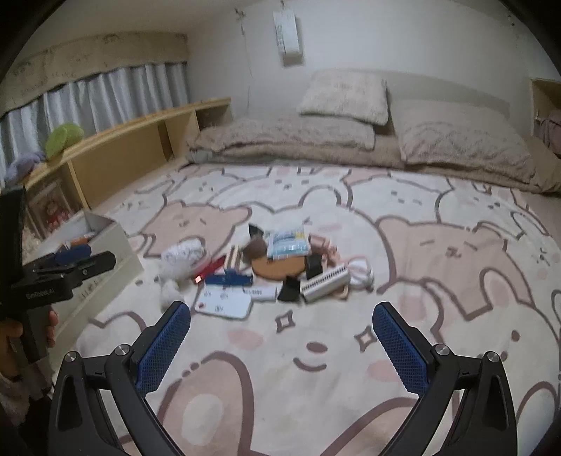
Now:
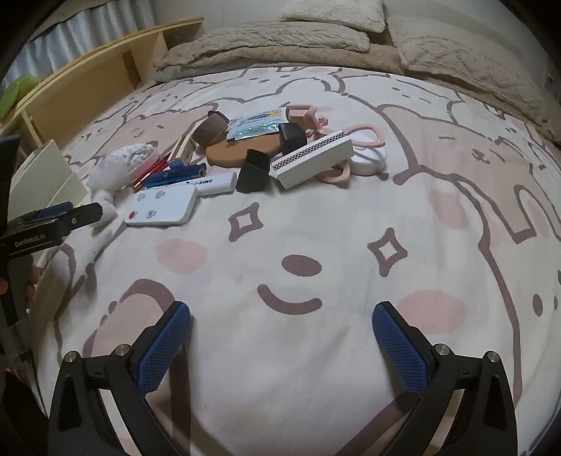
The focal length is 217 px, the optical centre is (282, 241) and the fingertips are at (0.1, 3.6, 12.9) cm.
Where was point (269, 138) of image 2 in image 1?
[297, 260]
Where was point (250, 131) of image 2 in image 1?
[283, 251]
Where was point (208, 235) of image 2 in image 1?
[263, 329]
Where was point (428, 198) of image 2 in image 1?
[398, 302]
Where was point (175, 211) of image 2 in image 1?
[238, 311]
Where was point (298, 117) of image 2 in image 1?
[317, 247]
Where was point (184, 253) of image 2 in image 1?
[247, 338]
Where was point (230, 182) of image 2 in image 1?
[274, 295]
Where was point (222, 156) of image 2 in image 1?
[264, 271]
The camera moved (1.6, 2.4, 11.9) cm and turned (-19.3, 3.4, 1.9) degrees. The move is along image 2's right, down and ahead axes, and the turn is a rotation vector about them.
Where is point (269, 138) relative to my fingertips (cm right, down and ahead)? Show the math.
In image 1: (297, 260)
Lens distortion: too large to triangulate
Depth ≈ 21.1 cm
Right of the camera ≈ -1.5 cm
Down from the camera ≈ -10.9 cm
From the fingertips = (right, down, depth) - fingertips = (-1.5, -10.9, 21.1) - (0.1, 3.6, 12.9) = (-1.6, -14.5, 8.2) cm
Between the fingers? no
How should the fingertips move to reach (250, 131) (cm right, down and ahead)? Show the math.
In image 1: (283, 251)
Lens distortion: too large to triangulate
Depth ≈ 21.9 cm
Right of the camera ≈ -3.6 cm
Down from the camera ≈ -12.4 cm
From the fingertips = (right, down, depth) - fingertips = (-3.6, -12.4, 21.9) - (0.1, 3.6, 12.9) = (-3.7, -16.0, 9.0) cm
Between the fingers? no
